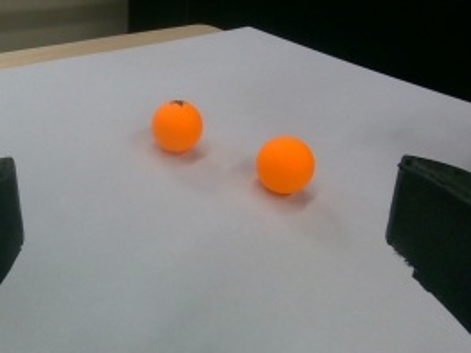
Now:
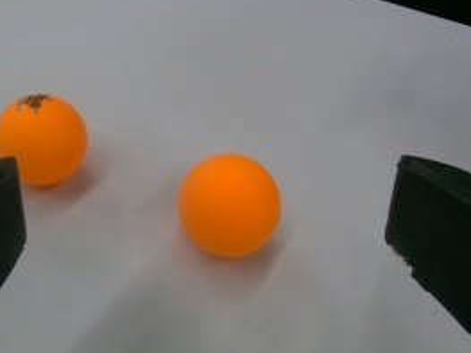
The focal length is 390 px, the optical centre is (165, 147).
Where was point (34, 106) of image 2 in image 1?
[180, 104]
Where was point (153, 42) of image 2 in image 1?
[229, 90]
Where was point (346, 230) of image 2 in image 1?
[354, 196]
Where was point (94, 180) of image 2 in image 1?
[201, 155]
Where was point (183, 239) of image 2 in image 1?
[255, 187]
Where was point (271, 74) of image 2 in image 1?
[310, 115]
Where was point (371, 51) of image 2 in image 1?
[384, 108]
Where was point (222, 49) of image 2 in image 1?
[277, 98]
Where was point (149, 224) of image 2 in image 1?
[235, 179]
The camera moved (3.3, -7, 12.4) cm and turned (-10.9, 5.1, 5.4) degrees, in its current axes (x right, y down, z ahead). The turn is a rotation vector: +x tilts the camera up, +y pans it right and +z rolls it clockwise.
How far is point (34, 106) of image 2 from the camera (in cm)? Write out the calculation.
In image 1: (180, 104)
Lens distortion: small
Corrected for the turn = (180, 104) rotated by (10.9, -5.1, -5.4) degrees = (137, 27)
Disparity in x = 137 - 34 = 103 px
Pixels from centre = 137 - 165 = -28 px
Depth = (focal length * move right - pixels from centre * move ahead) / disparity = (390 * 3.3 - (-28) * 12.4) / 103 = (1287 - (-347.2)) / 103 = 1634.2 / 103 = 15.9 cm
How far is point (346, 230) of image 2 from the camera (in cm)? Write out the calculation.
In image 1: (354, 196)
Lens distortion: small
Corrected for the turn = (354, 196) rotated by (10.9, -5.1, -5.4) degrees = (313, 105)
Disparity in y = 105 - 230 = -125 px
Pixels from centre = 105 - 147 = -42 px
Depth = (focal length * move down - pixels from centre * move ahead) / disparity = (390 * (-7) - (-42) * 12.4) / (-125) = (-2730 - (-520.8)) / (-125) = -2209.2 / (-125) = 17.7 cm
